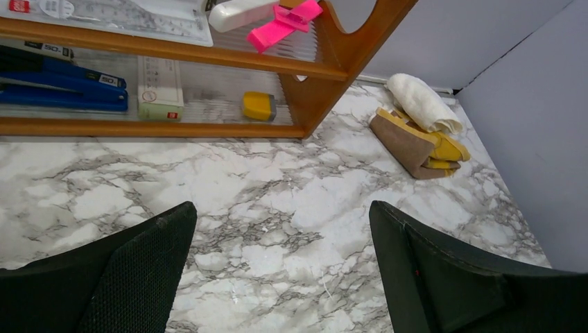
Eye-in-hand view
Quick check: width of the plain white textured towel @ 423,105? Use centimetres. about 7.3 centimetres
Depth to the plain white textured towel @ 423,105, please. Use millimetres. about 615 millimetres
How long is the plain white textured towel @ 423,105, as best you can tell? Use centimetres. about 17.3 centimetres
